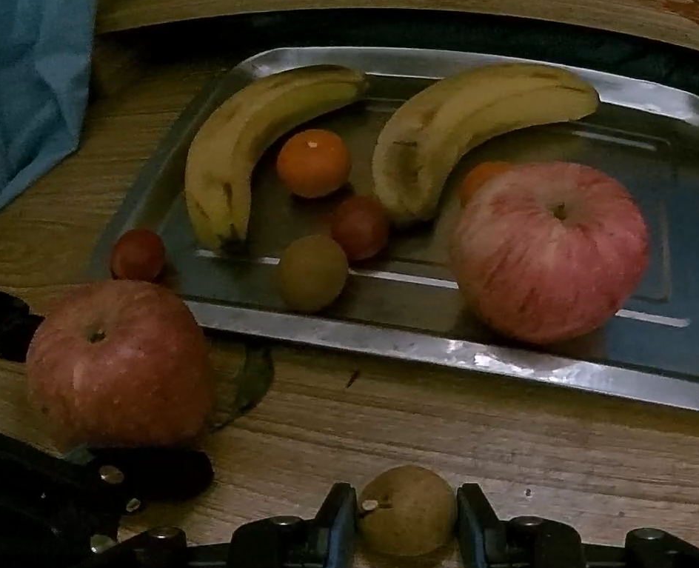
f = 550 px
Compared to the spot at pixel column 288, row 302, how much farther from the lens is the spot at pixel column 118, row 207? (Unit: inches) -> by 1.9 inches
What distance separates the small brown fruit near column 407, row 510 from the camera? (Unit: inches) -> It's roughly 4.9 inches from the lens.
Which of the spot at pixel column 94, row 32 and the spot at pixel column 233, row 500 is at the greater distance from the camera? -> The spot at pixel column 94, row 32 is more distant.
